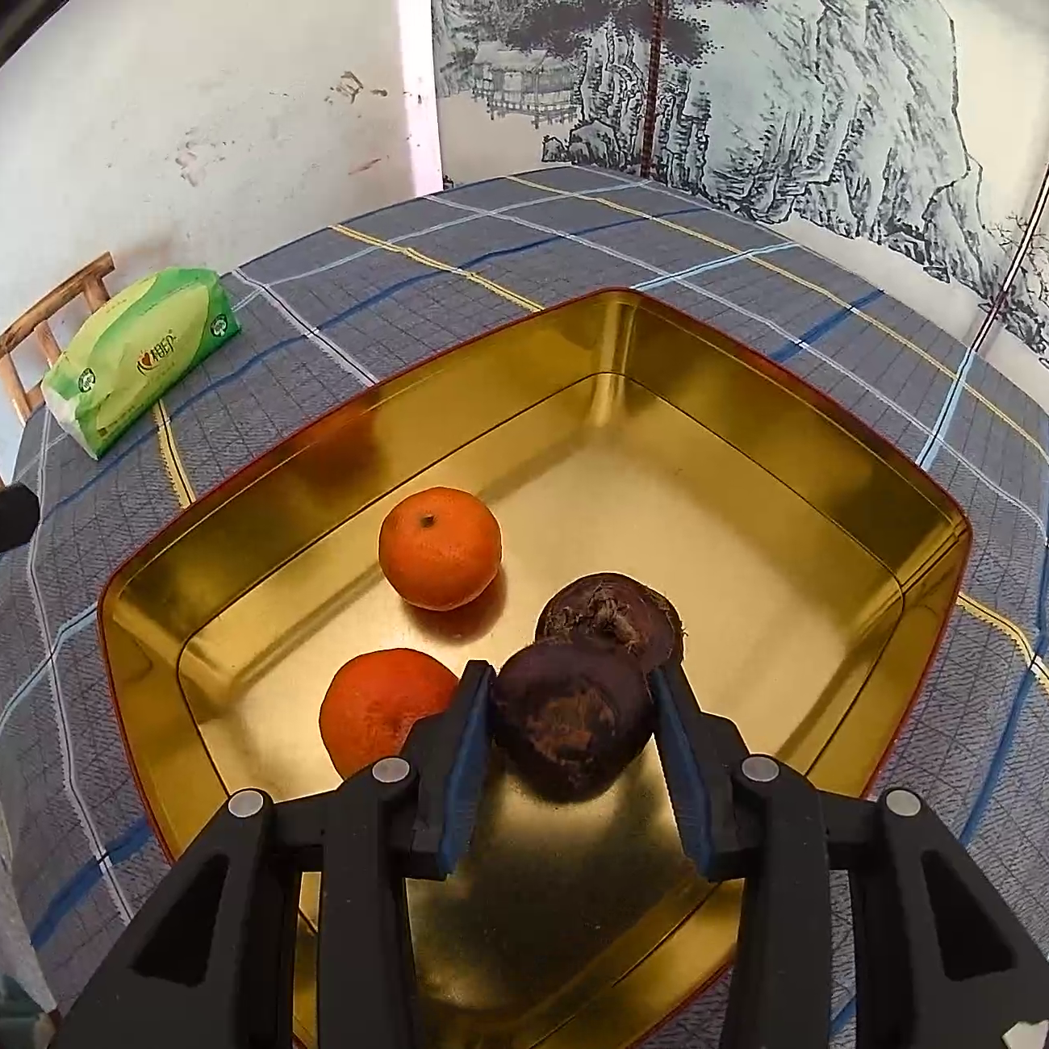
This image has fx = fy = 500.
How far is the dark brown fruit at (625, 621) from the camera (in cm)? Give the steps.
True size ≈ 3.9 cm
Opposite edges: (551, 597), (684, 640)
Size in the image = √((684 − 551)² + (640 − 597)²) = 140 px
Depth = focal length × true size ÷ size in the image = 500 × 3.9 ÷ 140 = 13.9 cm
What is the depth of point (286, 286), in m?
0.30
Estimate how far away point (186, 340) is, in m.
0.22
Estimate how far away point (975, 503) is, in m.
0.20
